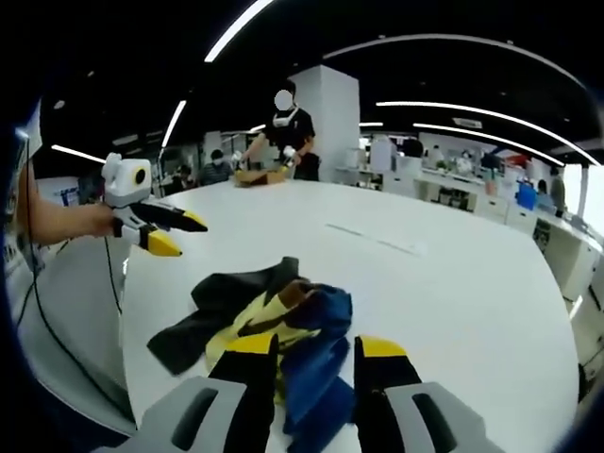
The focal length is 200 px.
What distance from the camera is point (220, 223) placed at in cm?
63.7

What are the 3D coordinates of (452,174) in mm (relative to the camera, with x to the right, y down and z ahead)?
(3540, -1746, 3927)

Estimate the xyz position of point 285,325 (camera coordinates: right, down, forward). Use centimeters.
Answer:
(-2.8, 8.6, 19.7)

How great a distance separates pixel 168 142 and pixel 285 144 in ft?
15.673

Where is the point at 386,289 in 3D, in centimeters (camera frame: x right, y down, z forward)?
(12.4, 7.7, 31.3)

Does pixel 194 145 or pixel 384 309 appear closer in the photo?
pixel 384 309

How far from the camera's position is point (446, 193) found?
383.0 centimetres

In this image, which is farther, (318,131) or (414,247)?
(318,131)

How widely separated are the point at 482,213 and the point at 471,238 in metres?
1.666

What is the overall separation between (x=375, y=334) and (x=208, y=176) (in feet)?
9.879

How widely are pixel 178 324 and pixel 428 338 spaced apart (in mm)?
352

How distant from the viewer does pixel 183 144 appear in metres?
4.229

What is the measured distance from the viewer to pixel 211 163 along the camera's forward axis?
8.276 feet

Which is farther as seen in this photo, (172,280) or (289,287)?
(172,280)

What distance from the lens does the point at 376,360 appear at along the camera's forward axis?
0.073 m

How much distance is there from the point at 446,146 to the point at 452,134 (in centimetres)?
48.2

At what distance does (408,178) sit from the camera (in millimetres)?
2069

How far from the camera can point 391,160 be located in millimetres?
2187

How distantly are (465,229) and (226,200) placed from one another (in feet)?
3.583

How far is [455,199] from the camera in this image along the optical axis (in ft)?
12.168

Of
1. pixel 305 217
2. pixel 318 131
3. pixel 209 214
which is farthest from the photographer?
pixel 318 131

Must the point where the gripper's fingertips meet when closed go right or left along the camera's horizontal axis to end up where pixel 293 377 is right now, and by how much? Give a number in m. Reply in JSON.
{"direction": "left", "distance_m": 0.027}

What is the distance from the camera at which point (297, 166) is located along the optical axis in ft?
5.200

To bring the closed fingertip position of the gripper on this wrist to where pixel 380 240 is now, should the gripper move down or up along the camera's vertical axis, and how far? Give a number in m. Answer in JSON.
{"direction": "up", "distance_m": 0.063}

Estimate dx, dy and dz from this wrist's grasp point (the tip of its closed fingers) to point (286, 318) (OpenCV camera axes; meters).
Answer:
(-0.038, 0.024, 0.072)

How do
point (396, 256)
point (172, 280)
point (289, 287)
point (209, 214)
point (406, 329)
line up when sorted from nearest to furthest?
point (289, 287) < point (406, 329) < point (172, 280) < point (396, 256) < point (209, 214)

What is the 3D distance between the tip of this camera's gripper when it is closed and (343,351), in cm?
9.8
